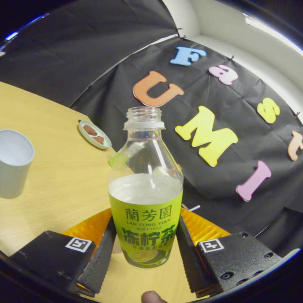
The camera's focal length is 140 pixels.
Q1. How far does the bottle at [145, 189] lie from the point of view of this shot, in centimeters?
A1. It's about 8.7 centimeters away.

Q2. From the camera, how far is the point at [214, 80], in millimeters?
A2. I'd estimate 701 millimeters.

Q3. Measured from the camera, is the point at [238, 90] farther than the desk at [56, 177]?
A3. Yes.

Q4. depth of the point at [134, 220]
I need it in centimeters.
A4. Depth: 8.6 centimeters.

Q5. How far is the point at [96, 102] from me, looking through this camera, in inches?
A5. The point at [96, 102] sits about 32.8 inches away.

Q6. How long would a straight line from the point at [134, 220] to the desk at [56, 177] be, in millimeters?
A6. Looks like 282 millimeters.

